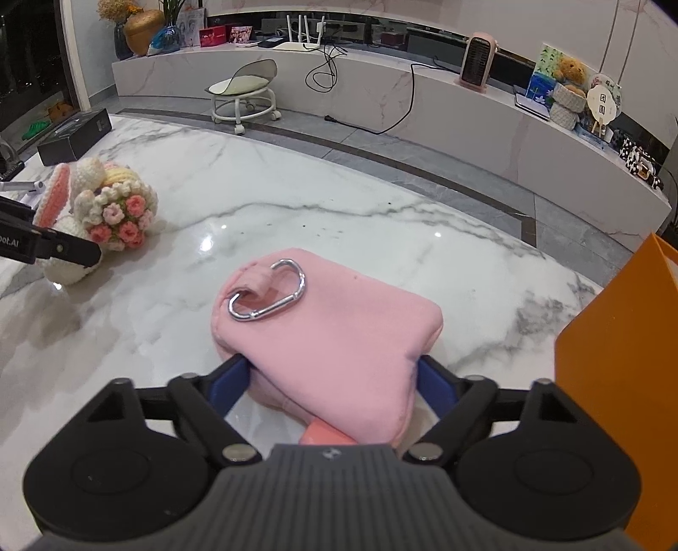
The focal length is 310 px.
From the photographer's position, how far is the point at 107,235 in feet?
0.656

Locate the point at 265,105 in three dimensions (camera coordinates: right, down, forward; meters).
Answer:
(-0.318, -0.842, 1.299)

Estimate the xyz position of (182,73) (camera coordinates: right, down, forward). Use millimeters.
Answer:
(-896, -1258, 1421)

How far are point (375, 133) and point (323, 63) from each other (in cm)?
38.5

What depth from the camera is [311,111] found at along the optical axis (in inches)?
51.45

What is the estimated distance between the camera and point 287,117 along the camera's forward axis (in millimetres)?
1307

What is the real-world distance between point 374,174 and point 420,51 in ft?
2.539

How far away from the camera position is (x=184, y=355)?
18.3 centimetres

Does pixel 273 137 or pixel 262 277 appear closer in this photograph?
pixel 262 277

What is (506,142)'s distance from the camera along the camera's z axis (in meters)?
1.001

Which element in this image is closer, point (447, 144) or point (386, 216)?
point (386, 216)

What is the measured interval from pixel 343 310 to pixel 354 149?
1.130 metres

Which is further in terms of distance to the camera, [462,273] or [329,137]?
[329,137]

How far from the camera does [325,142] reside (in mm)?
1166

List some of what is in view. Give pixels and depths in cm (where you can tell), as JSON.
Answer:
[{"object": "silver carabiner", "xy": [268, 292], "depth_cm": 16.0}, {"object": "orange container", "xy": [614, 339]}, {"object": "rolling stool", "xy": [243, 93], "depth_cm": 109.9}, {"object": "pink fabric pouch", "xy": [334, 335], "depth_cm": 14.0}]

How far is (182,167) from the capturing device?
0.315 meters

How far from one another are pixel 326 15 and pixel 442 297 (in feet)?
5.243

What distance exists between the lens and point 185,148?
0.341 m
